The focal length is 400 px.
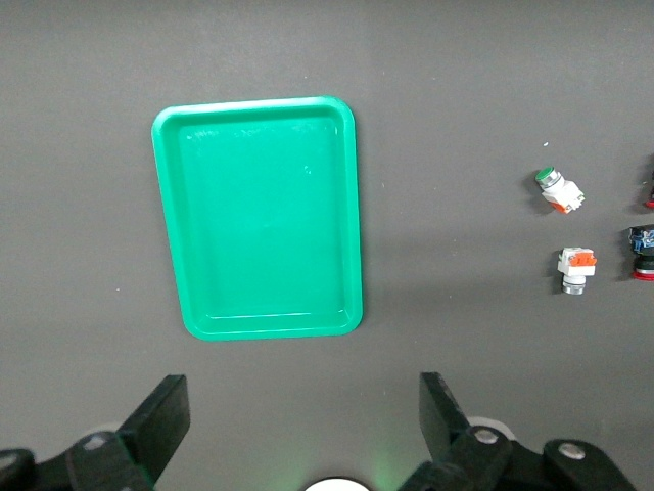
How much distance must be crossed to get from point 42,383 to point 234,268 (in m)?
0.388

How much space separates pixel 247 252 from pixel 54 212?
0.285 m

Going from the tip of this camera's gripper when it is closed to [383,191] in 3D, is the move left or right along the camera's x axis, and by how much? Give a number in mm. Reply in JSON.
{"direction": "right", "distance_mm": 85}

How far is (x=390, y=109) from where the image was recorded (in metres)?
0.527

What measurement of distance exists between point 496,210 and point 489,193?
26 millimetres

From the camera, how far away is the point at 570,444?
0.097 m

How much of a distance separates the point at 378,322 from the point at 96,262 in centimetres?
43.4

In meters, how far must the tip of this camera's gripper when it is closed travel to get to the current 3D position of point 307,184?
0.418

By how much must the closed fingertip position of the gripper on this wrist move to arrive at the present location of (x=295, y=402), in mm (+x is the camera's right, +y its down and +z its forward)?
(-46, 188, 485)

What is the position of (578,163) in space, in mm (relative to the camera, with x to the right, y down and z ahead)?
(344, -120, 543)

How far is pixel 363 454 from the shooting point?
2.218 ft

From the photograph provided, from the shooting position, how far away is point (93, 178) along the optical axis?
0.555m

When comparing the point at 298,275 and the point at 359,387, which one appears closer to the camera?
the point at 298,275

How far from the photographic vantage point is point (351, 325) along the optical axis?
22.83 inches

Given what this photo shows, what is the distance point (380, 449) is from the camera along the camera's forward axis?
2.206ft

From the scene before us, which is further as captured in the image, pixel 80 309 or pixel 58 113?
pixel 80 309

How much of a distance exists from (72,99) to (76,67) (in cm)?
4.2

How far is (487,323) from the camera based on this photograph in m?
0.608

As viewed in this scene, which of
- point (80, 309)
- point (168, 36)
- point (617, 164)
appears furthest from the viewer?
point (80, 309)

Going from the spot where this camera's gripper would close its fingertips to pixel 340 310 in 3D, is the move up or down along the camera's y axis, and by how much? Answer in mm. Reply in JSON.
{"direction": "down", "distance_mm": 29}

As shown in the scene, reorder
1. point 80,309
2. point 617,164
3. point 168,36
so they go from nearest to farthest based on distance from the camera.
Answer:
point 168,36 → point 617,164 → point 80,309

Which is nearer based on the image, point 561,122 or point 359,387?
point 561,122

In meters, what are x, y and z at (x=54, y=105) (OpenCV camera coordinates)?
(-0.372, -0.194, 0.530)

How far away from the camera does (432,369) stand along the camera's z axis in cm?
63.0

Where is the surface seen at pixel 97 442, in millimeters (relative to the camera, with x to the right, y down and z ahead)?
(-62, 51, 105)

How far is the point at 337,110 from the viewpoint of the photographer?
50.0cm

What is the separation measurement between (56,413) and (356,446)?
50.9 centimetres
